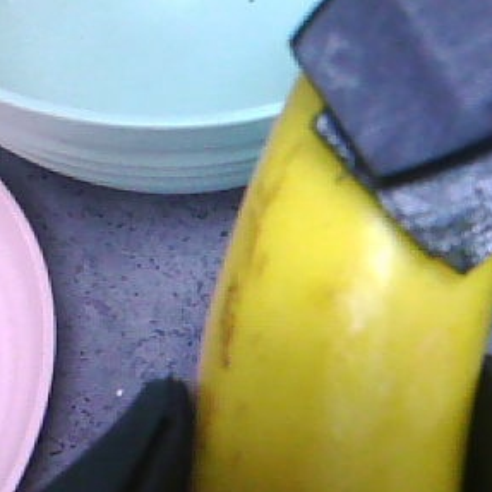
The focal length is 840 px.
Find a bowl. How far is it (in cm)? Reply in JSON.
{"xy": [103, 30], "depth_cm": 31.9}
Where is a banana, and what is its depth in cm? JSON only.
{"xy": [347, 338], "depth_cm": 10.1}
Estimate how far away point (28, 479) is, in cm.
25.3
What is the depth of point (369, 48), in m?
0.10
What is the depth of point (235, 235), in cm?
11.5
